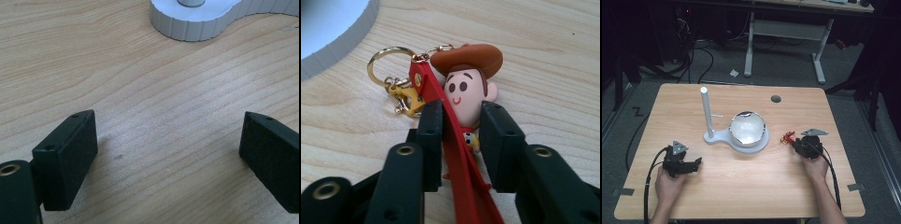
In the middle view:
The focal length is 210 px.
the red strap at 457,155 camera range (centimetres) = 8.2
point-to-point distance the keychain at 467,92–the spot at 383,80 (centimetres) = 6.9
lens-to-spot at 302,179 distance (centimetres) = 10.7
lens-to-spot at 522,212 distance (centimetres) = 7.0
